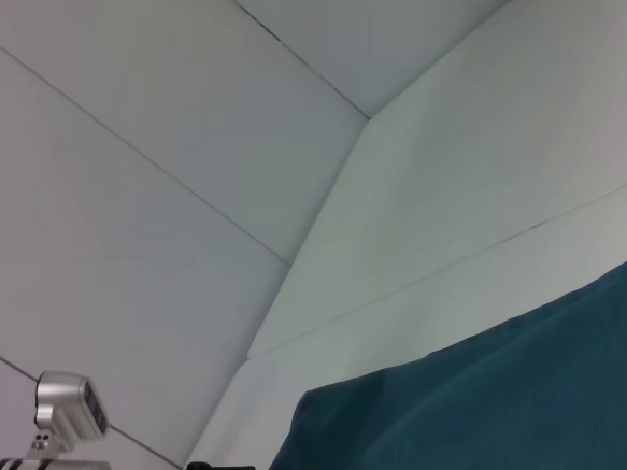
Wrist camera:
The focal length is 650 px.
<question>depth check: the surface at 50,187 vs the surface at 182,37, which is farther</question>
<answer>surface at 182,37</answer>
<question>Depth to the surface at 301,376, please. Use m.</question>
<answer>0.784</answer>
<question>The surface at 614,137 vs the surface at 101,137: is the first one farther from the camera? (Y/N)</question>
<answer>N</answer>
<question>The surface at 115,221 — depth, in m?</question>
<answer>1.014</answer>
<question>What distance is the surface at 582,397 from the camera at, in m?</question>
<answer>0.381</answer>
<question>What distance is there between the surface at 614,137 and the surface at 582,397, in m?</question>
<answer>0.256</answer>
